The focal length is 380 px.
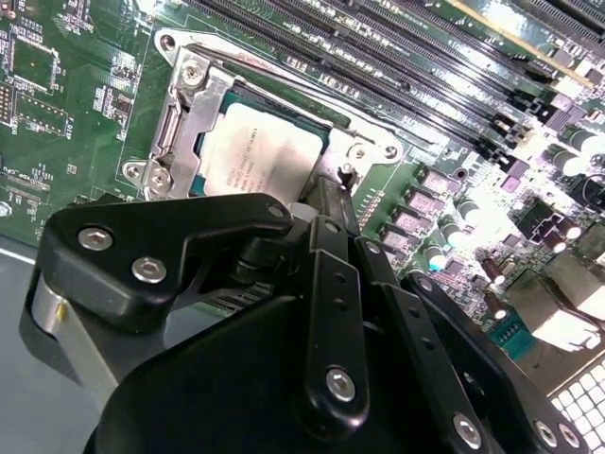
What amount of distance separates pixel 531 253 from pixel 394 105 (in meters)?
0.101

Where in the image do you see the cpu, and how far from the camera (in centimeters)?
(256, 152), 14.9 centimeters

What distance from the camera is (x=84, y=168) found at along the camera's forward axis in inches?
6.45

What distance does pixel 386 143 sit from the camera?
5.96 inches

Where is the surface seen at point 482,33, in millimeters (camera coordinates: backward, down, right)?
(-131, -67, 64)

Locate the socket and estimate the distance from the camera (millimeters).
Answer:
(181, 113), 145 millimeters

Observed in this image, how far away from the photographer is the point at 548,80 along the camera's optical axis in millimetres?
126

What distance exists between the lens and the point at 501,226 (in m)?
0.171

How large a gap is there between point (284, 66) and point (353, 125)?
0.034m

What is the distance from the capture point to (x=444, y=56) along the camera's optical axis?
13.4 centimetres

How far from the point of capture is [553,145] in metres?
0.151

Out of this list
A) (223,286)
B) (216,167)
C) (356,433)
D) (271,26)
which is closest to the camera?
(356,433)

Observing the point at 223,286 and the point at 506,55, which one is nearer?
the point at 223,286

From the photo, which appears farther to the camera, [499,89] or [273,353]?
[499,89]

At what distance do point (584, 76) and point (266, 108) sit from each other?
4.66 inches

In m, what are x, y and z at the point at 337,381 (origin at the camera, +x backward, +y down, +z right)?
(-0.065, 0.027, 0.006)

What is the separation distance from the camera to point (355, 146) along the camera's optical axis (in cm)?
14.8

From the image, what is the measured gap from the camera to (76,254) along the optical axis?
6.9 centimetres

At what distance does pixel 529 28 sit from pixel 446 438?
0.446 feet
